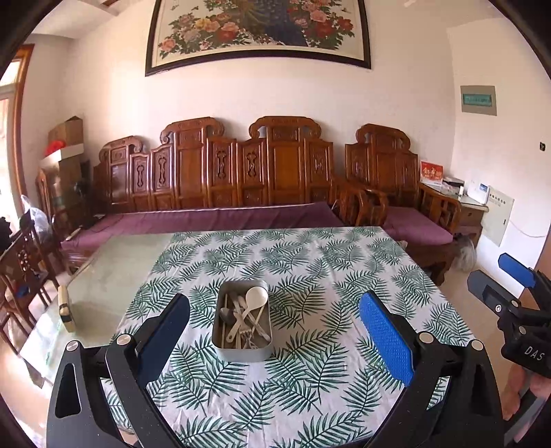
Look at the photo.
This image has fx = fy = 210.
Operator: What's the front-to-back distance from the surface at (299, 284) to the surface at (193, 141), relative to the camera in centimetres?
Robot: Approximately 78 cm.
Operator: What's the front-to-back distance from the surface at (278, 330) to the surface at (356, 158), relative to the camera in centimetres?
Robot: Approximately 100 cm.
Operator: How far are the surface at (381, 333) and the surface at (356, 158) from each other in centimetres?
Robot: Approximately 161 cm.
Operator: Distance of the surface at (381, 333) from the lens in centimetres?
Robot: Approximately 9 cm.
